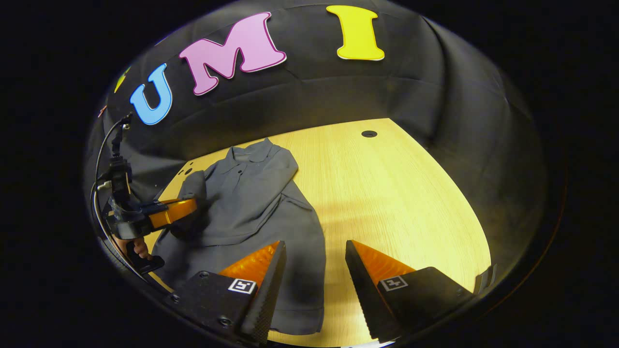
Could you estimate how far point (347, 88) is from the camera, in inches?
17.3 in
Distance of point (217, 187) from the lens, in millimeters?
444 mm
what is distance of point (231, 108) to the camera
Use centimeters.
46.5 cm
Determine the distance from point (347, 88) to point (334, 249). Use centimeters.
53.3 cm
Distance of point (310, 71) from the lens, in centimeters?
37.8 cm
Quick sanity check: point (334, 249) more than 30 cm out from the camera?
no
